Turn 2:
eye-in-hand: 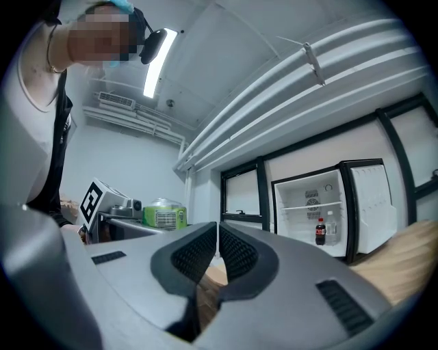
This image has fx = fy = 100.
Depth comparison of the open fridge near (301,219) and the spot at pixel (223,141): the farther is the spot at pixel (223,141).
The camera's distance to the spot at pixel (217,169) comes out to 2.1 metres.
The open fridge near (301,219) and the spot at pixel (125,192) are 2.7 metres apart.
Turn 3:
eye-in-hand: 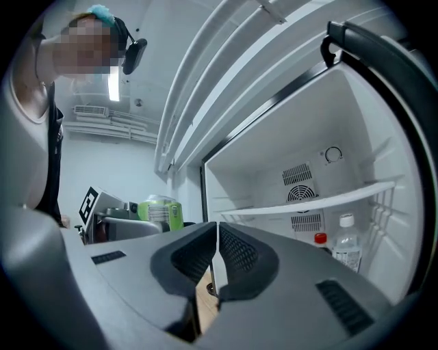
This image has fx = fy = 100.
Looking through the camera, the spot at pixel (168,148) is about 1.5 metres away.
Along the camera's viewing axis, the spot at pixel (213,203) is 0.3 metres out.
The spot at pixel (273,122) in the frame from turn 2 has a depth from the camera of 1.1 metres.
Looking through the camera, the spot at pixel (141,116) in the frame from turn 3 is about 2.1 metres away.
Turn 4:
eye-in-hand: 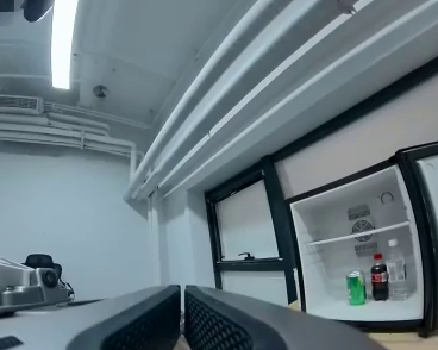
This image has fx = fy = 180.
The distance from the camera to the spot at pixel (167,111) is 2.6 metres.
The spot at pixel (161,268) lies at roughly 2.0 metres from the camera.
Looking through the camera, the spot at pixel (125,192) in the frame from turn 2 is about 1.6 metres away.
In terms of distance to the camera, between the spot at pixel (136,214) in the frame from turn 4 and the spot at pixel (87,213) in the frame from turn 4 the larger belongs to the spot at pixel (136,214) in the frame from turn 4.
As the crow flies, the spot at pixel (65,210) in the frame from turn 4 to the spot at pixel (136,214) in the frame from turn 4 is 1.0 metres.
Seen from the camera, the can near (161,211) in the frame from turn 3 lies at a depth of 0.1 metres.
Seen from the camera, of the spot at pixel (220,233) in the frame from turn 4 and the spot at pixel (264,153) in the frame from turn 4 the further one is the spot at pixel (220,233) in the frame from turn 4.
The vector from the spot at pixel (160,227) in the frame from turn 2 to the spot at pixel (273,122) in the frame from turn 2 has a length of 1.4 metres.
